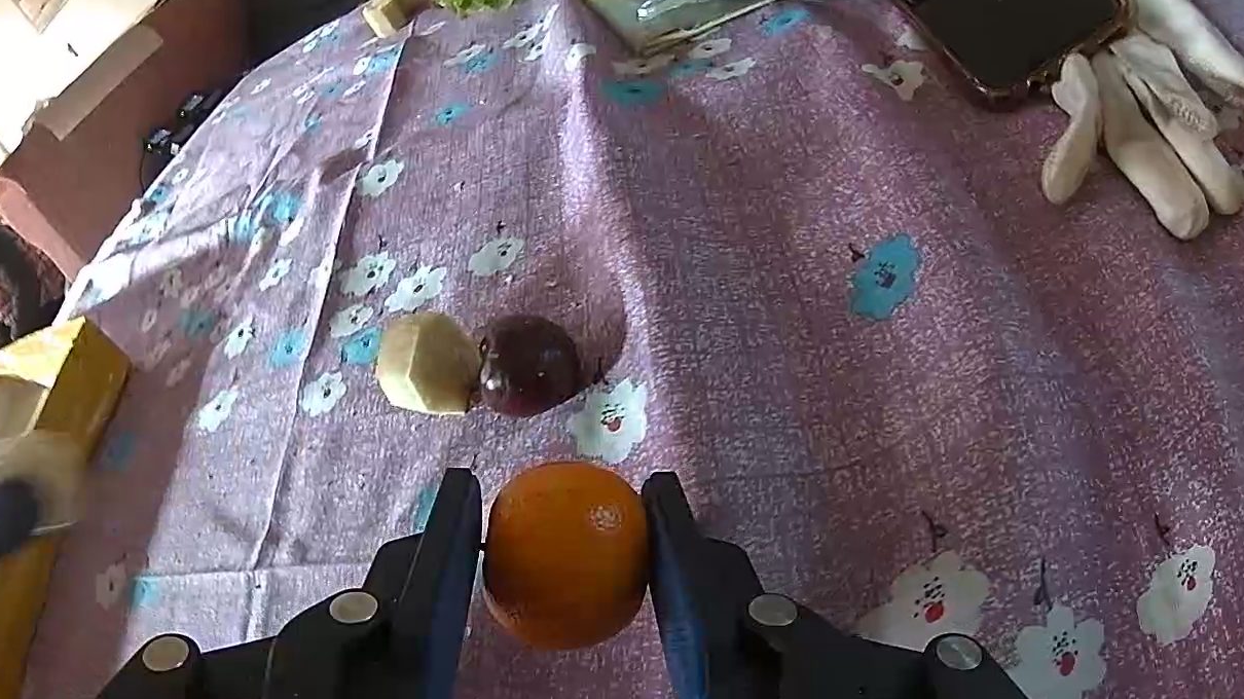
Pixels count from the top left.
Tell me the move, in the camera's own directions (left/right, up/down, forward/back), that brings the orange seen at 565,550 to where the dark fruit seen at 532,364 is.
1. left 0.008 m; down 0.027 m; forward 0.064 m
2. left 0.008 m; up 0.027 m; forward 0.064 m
2
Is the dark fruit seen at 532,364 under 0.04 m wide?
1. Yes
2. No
1
